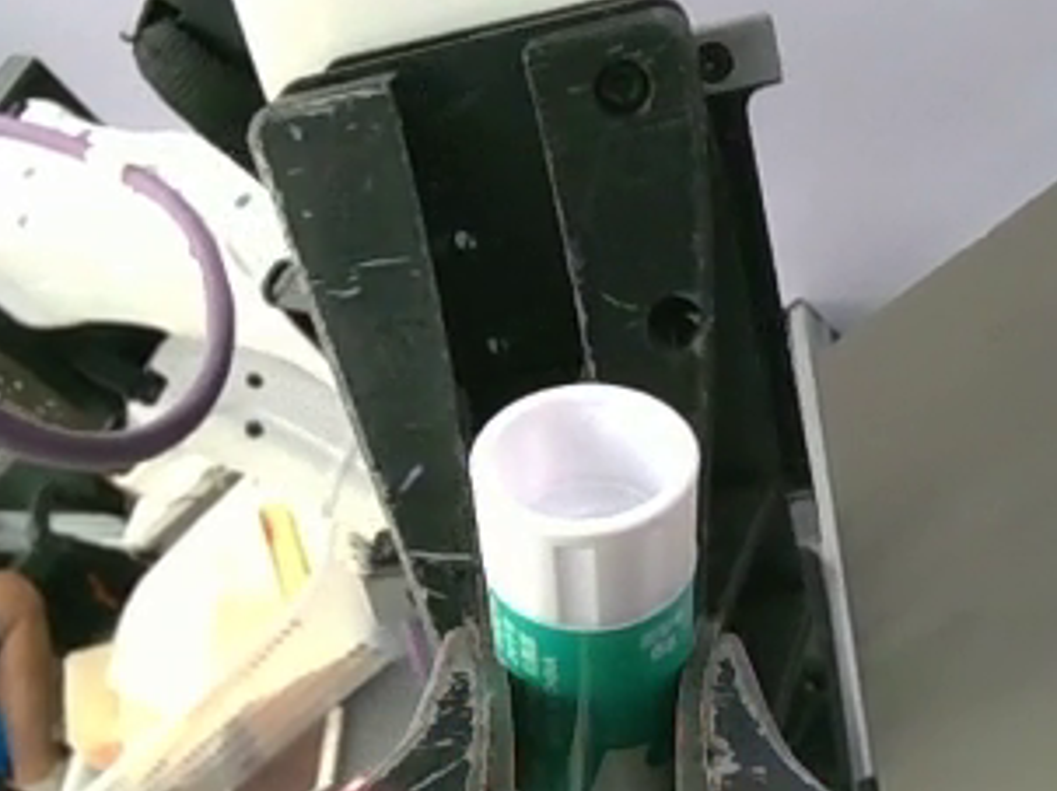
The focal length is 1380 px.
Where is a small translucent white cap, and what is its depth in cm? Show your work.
Location: (586, 470)
Opposite edges: (584, 383), (584, 628)
Size in the image = 628 - 383 = 245 px
Real size: about 2.1 cm
Depth = focal length * real size / size in the image = 1380 * 2.1 / 245 = 11.8 cm
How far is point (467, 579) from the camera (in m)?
0.191
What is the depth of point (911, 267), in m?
0.857
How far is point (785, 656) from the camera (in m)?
0.217
